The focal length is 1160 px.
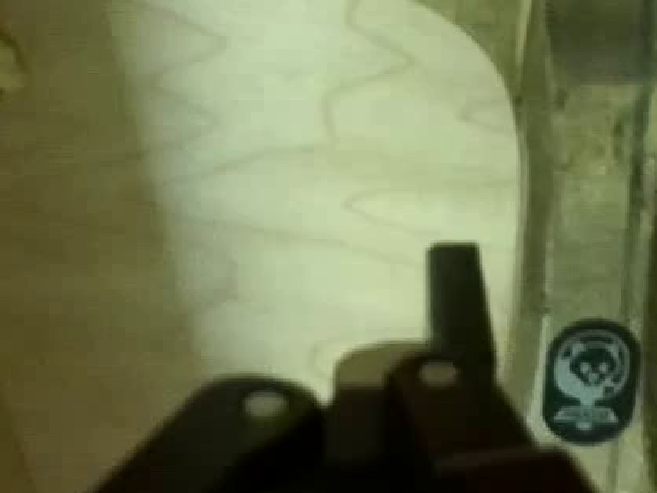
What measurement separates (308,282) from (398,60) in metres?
0.048

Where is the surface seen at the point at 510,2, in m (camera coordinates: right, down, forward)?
(0.030, -0.040, 0.185)

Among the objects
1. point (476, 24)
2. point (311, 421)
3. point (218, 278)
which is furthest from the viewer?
point (218, 278)

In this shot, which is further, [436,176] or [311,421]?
[436,176]

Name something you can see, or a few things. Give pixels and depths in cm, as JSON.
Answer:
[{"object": "paddle", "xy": [605, 143], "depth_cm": 18.9}]

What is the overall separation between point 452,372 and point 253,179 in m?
0.092

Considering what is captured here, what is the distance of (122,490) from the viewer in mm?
107

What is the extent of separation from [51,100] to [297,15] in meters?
0.046

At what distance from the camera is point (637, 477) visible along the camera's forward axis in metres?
0.217

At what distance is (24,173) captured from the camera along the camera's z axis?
213 mm

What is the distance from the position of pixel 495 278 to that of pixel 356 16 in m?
0.058

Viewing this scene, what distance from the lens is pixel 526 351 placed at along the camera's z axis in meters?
0.206

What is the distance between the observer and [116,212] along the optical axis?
21.6 centimetres

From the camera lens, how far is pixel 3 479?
23.4 centimetres

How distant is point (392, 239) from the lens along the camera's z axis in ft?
0.705

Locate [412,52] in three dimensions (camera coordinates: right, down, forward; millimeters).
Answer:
(15, -33, 195)

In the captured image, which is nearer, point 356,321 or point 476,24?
point 476,24

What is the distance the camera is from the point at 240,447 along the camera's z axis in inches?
4.44
